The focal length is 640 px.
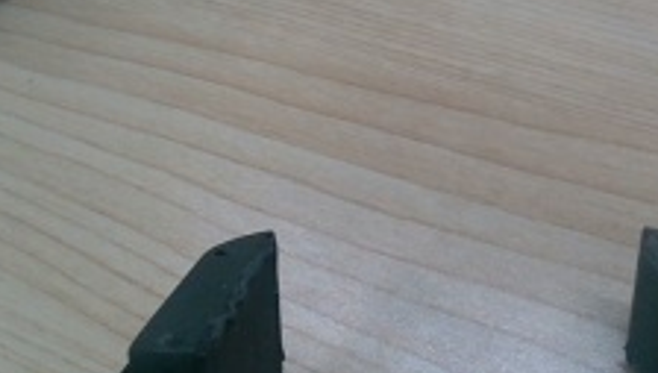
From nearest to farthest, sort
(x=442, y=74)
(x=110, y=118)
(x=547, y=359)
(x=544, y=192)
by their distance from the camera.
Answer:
(x=547, y=359), (x=544, y=192), (x=442, y=74), (x=110, y=118)

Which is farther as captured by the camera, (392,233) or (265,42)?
(265,42)

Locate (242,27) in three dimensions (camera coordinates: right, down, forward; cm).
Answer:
(-2.3, -4.3, 18.4)

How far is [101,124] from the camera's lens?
6.87 inches

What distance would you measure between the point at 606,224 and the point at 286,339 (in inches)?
2.55

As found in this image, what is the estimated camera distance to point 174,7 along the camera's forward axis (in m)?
0.199

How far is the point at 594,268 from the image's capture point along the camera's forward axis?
112mm

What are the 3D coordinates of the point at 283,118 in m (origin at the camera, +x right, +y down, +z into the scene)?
(-0.010, -0.016, 0.158)

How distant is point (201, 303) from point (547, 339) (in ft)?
0.204

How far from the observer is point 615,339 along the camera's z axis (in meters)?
0.103

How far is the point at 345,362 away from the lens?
0.376 feet

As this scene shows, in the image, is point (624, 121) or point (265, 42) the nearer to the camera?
point (624, 121)

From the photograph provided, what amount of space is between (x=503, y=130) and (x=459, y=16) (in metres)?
0.041

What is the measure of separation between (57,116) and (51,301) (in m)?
0.060

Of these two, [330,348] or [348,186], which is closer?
[330,348]

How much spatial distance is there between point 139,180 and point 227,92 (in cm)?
3.2

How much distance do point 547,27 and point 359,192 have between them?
0.204 feet

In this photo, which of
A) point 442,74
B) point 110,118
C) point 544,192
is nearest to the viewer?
point 544,192

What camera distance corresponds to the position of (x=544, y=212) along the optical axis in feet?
0.399

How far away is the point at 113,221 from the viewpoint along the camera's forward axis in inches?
6.00

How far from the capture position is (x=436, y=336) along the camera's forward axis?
11.3 cm

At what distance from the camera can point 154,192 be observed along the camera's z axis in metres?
0.154

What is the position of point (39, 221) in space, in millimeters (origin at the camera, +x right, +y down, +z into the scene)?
(-68, 9, 159)
